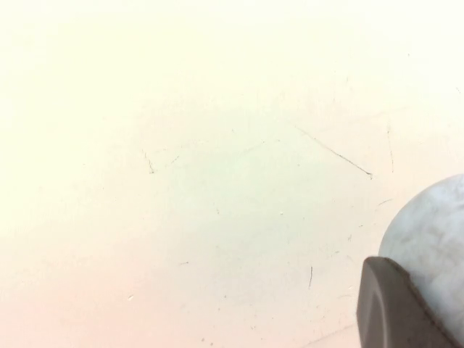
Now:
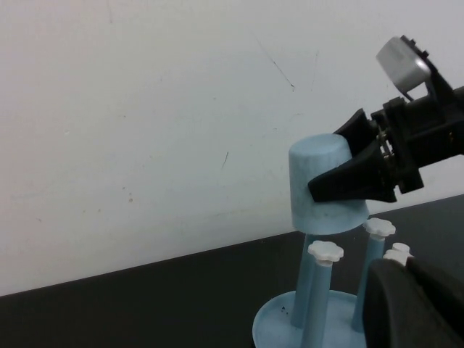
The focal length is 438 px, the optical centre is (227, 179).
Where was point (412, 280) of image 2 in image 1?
on the gripper
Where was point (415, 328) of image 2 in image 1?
on the gripper
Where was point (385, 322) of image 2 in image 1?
on the gripper
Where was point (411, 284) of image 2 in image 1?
on the gripper
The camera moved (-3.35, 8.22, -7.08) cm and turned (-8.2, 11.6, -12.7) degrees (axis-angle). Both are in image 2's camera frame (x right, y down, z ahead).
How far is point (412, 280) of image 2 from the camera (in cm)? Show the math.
In image 1: it moves with the camera, so can't triangulate
Estimated depth ≈ 9.9 cm
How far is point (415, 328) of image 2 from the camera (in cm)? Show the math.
In image 1: it moves with the camera, so can't triangulate
Estimated depth ≈ 8.1 cm
